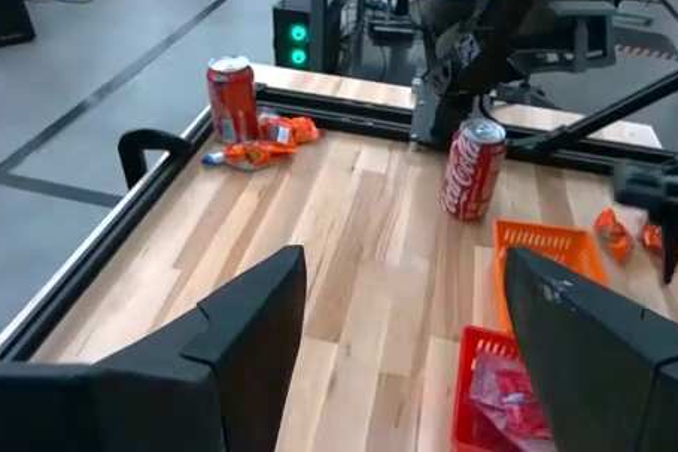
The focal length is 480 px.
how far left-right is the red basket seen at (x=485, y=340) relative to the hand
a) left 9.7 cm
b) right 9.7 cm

b)

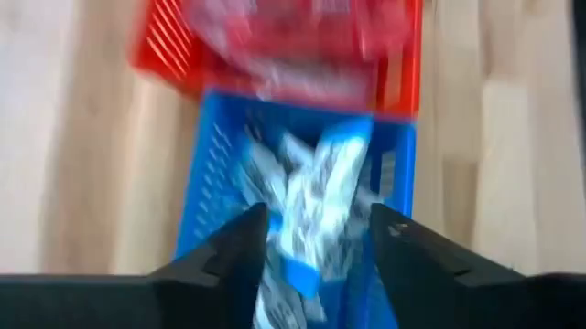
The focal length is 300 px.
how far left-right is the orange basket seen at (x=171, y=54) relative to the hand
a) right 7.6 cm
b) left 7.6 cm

b)

